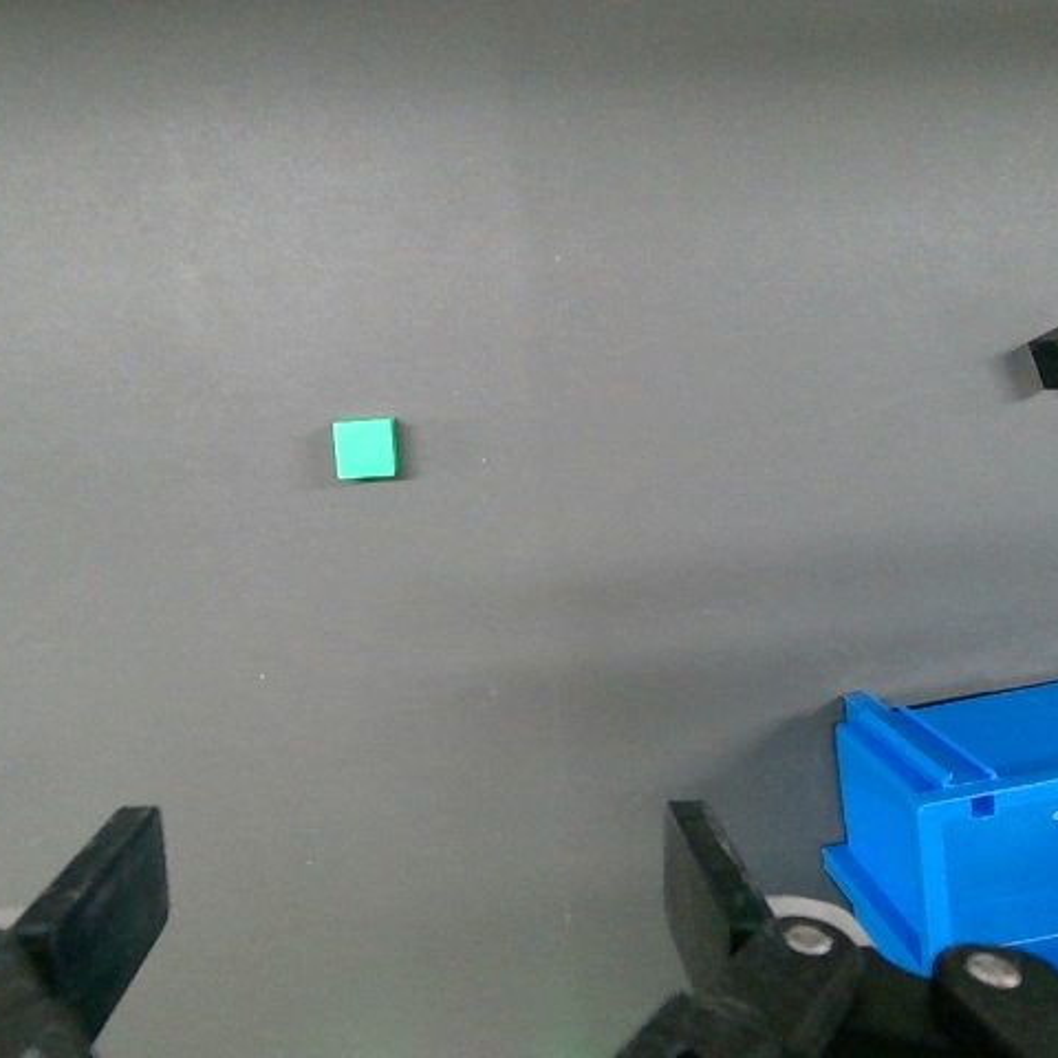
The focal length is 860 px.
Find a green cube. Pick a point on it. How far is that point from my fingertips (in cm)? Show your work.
Where the fingertips would meet: pixel (418, 861), depth ≈ 16.4 cm
Green cube: pixel (364, 441), depth ≈ 52.5 cm
Forward = object depth − fingertip depth = 52.5 − 16.4 = 36.1 cm
Right of the fingertips ≈ -5.5 cm
Down from the fingertips ≈ -12.1 cm
Distance = √(forward² + right² + down²) = √(36.1² + (-5.5)² + (-12.1)²) = 38.5 cm
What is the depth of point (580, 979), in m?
0.639
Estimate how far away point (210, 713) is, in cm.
59.0
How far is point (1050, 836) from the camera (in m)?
0.620
